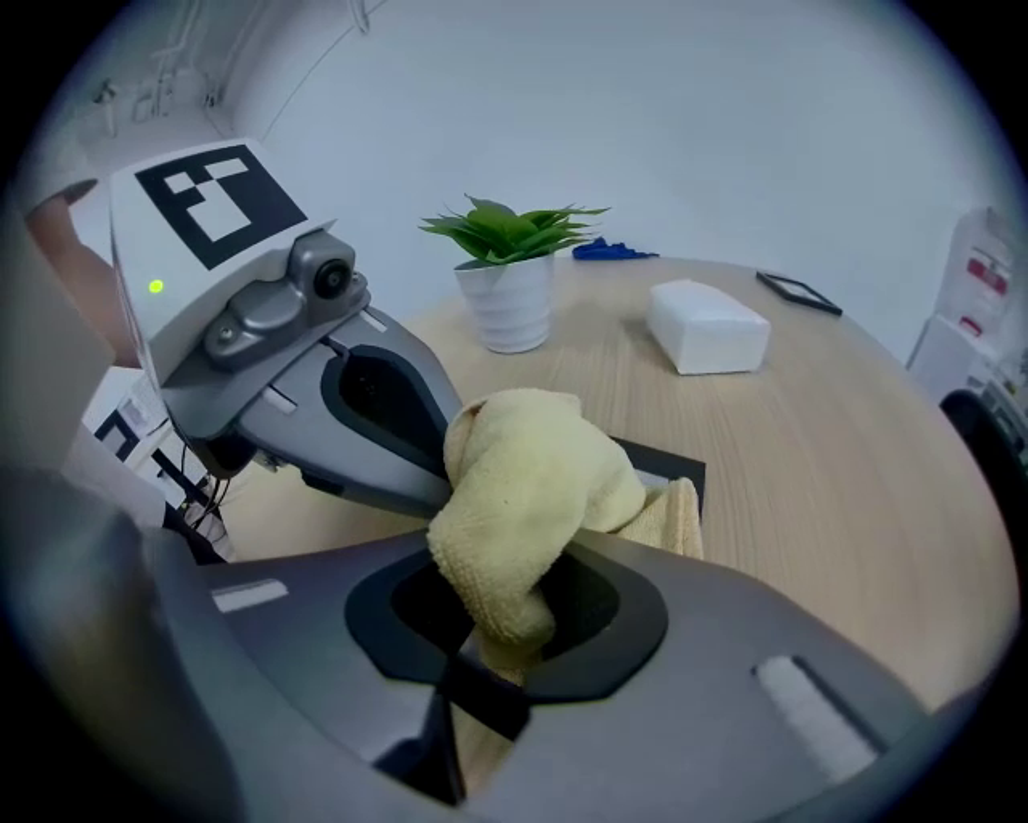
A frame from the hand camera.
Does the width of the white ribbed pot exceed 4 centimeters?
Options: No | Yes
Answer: Yes
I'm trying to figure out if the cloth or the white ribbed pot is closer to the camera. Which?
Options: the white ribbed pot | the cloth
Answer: the cloth
